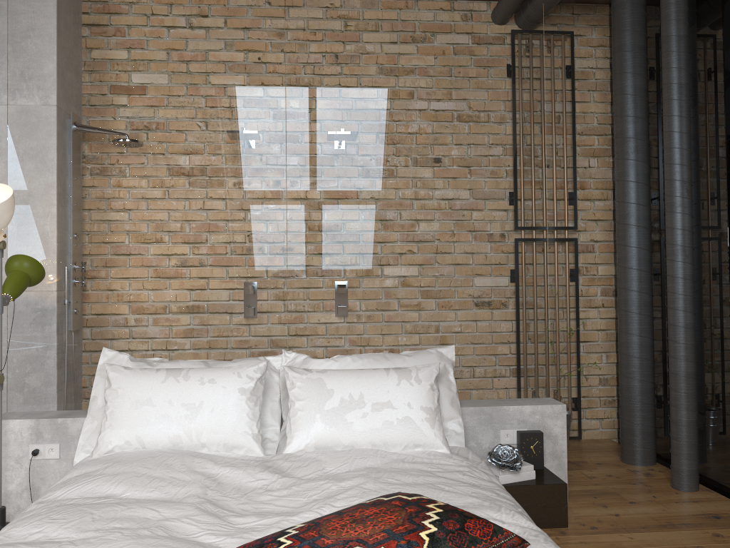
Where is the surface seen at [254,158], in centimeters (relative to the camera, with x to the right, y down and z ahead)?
(-58, -60, 332)

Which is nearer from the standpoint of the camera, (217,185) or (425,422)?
(425,422)

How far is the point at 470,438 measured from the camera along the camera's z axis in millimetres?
3167

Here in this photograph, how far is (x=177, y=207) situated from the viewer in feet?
10.8

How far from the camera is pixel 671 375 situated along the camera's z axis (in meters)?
3.41

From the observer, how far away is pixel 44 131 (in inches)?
127

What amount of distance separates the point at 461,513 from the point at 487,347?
1.82 m

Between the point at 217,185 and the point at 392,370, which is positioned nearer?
the point at 392,370

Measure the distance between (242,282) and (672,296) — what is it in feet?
7.53

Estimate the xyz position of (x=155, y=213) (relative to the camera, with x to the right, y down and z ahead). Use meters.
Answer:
(-1.08, -0.31, 3.27)

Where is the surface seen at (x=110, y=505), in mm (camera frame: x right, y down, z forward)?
(-811, 738, 2018)

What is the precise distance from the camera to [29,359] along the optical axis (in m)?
3.20

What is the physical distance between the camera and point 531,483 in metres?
2.88

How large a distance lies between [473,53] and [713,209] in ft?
5.09

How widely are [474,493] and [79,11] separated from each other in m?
3.01

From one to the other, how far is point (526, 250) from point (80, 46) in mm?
2569

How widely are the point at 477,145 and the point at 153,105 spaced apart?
5.65 ft

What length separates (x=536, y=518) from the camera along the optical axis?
9.37ft

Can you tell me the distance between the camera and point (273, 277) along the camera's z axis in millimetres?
3311

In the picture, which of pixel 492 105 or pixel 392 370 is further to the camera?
pixel 492 105

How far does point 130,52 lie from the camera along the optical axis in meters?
3.28
